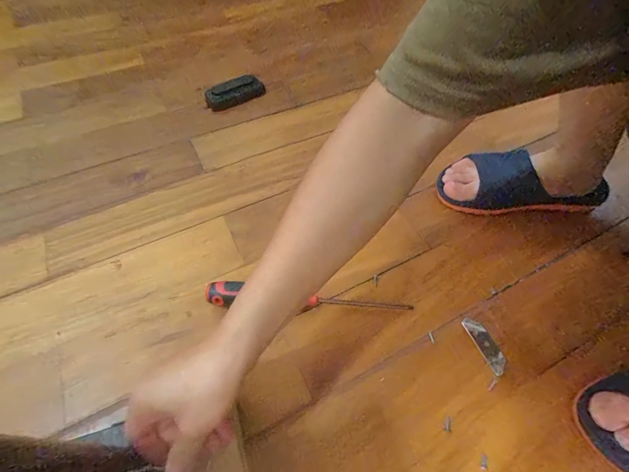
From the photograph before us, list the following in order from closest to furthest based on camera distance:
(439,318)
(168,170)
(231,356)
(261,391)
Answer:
1. (231,356)
2. (261,391)
3. (439,318)
4. (168,170)

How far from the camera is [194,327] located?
371 millimetres

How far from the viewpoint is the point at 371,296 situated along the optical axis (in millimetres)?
395

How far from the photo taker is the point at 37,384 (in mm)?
336

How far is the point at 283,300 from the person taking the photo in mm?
236

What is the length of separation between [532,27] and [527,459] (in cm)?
36.4

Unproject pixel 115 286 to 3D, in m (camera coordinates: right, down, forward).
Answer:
(-0.245, 0.062, 0.397)

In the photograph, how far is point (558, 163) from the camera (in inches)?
17.24

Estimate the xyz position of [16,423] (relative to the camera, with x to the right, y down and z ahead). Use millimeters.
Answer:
(-291, 183, 315)

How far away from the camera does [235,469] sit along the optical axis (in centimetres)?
23.9

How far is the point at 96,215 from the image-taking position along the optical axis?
1.482 feet

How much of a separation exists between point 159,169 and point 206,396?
391 millimetres

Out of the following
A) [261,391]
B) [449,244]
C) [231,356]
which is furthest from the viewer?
[449,244]

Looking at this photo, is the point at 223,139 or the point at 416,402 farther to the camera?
the point at 223,139

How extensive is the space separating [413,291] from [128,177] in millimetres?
447

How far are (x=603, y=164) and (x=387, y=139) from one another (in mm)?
383

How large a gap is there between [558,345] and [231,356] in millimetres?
362

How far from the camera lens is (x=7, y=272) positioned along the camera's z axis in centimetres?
40.2

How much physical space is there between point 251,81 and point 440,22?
465 millimetres

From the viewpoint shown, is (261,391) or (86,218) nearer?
(261,391)

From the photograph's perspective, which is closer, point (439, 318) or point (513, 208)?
point (439, 318)

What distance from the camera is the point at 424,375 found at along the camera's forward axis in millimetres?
350

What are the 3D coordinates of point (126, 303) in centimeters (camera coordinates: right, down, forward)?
(-22.4, 8.0, 38.5)
